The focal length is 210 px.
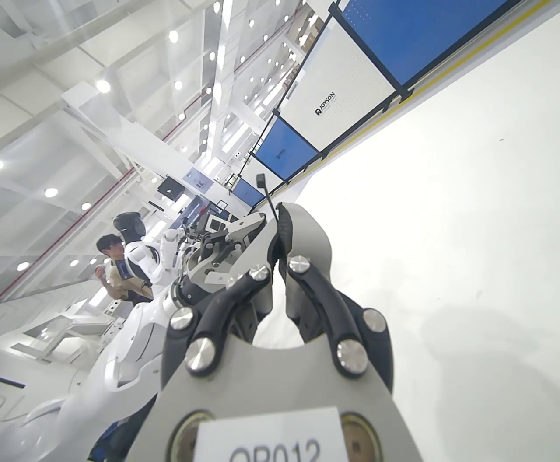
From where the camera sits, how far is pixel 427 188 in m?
0.258

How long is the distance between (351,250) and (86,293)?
25.544ft

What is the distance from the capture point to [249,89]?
6344 millimetres

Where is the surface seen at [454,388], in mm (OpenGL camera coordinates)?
(112, -112, -129)

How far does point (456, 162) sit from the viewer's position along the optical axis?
244mm

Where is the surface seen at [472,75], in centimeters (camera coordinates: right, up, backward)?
(31.2, 23.9, -32.6)

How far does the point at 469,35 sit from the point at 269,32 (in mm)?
6723

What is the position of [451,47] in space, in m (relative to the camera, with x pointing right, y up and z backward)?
(1.466, 1.510, -1.720)

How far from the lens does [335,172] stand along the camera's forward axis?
57.6 cm

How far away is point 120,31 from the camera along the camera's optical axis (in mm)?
3734

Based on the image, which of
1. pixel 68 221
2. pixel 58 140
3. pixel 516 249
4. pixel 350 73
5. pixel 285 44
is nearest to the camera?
pixel 516 249

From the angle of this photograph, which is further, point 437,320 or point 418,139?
point 418,139

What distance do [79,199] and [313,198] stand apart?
7154mm

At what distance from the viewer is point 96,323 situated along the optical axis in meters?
5.282

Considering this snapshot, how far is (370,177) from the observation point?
1.291ft

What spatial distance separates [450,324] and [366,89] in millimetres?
2715

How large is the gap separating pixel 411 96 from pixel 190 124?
5.943m

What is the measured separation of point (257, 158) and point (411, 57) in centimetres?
290.3

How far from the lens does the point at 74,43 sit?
3390 millimetres

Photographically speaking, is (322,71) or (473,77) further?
(322,71)

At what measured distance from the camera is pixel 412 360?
0.156m

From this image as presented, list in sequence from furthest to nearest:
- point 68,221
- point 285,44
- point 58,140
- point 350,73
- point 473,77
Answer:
point 285,44
point 68,221
point 58,140
point 350,73
point 473,77

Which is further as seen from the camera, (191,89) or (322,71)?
(191,89)
